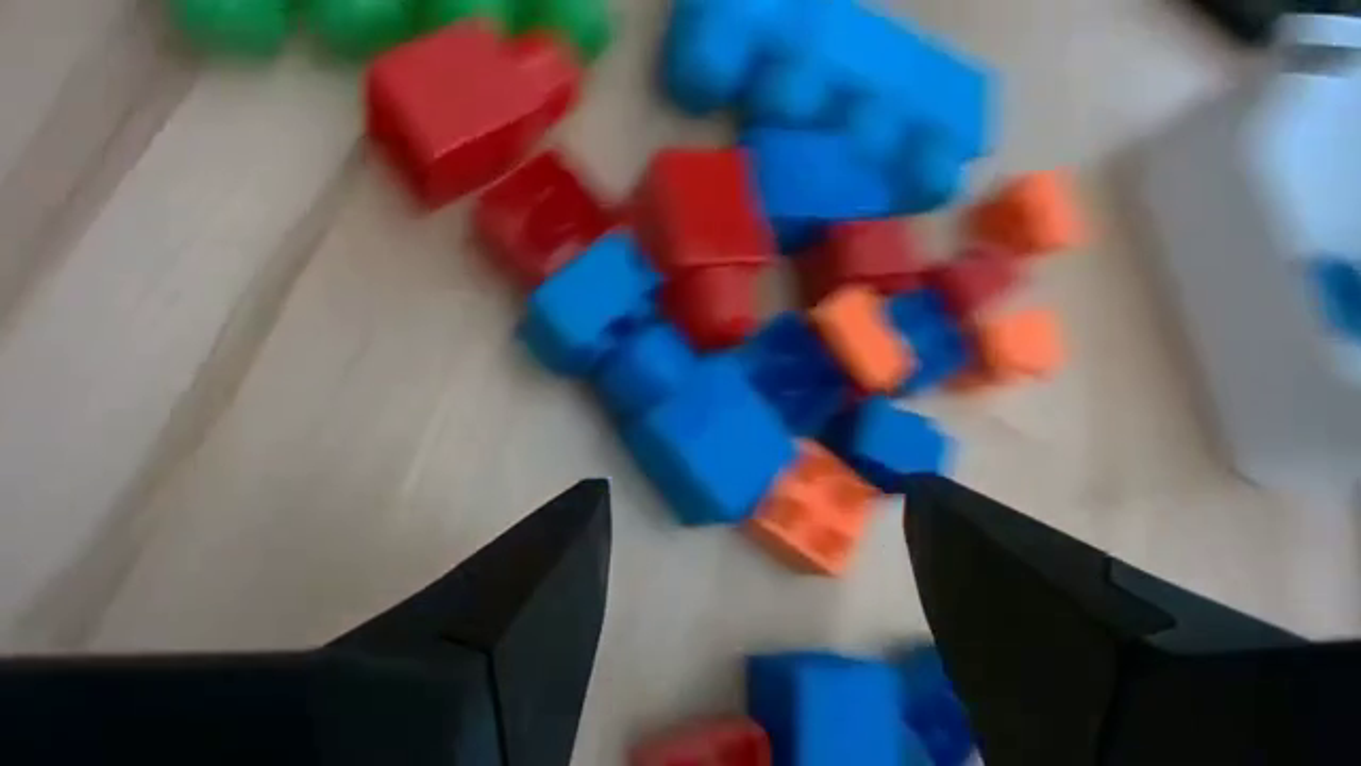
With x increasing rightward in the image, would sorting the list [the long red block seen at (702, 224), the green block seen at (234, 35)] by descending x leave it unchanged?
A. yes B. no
A. yes
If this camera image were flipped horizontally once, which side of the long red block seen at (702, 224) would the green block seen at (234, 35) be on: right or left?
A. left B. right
B. right
